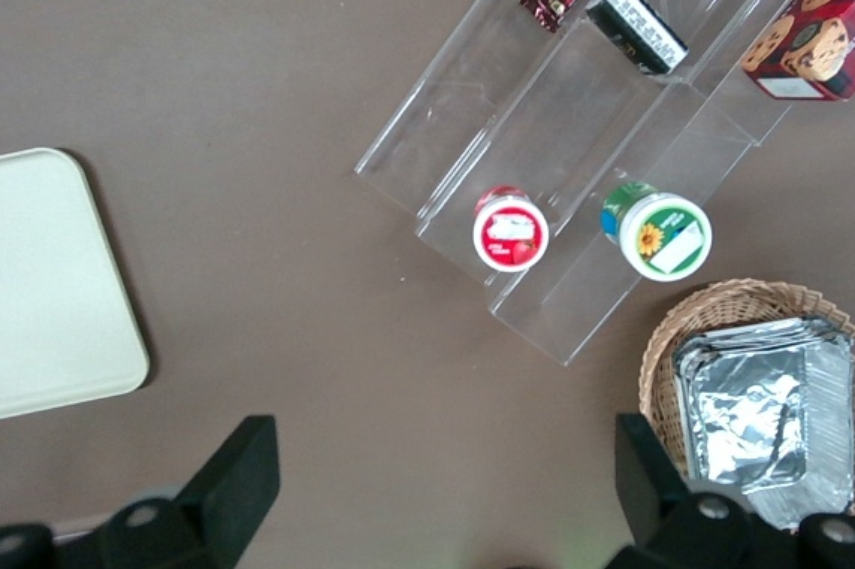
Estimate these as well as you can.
* **tip-to-green gum at (x=656, y=230) offset:** 11 centimetres to the right; 2 centimetres up; 21 centimetres forward.
